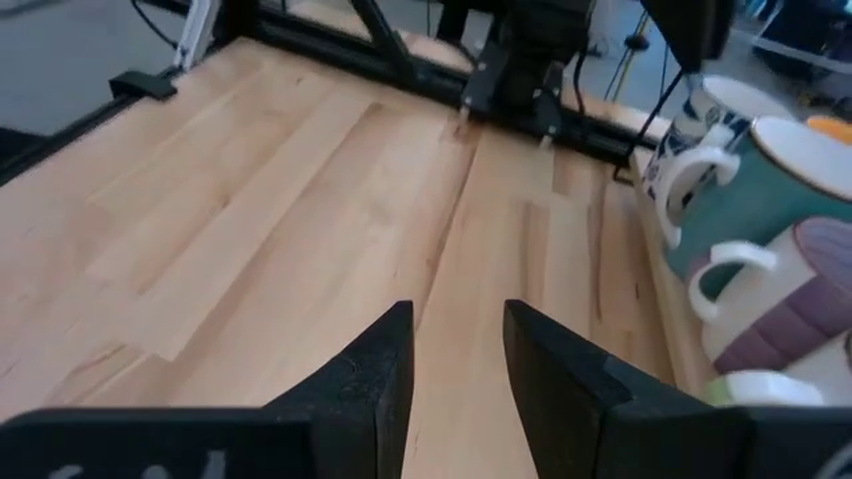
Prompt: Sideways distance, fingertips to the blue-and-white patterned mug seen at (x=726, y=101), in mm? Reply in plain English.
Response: Close to 248 millimetres to the right.

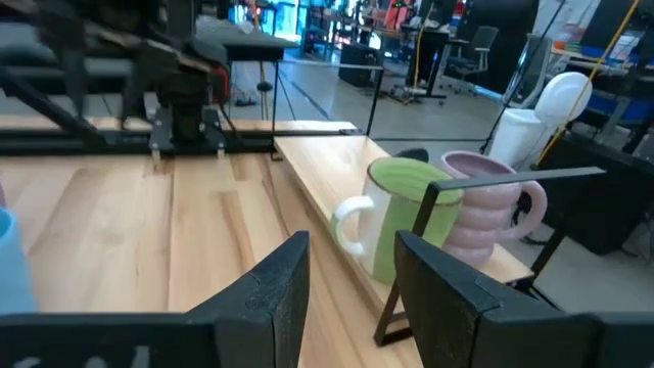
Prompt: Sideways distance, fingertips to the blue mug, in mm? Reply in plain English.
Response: Close to 254 millimetres to the left.

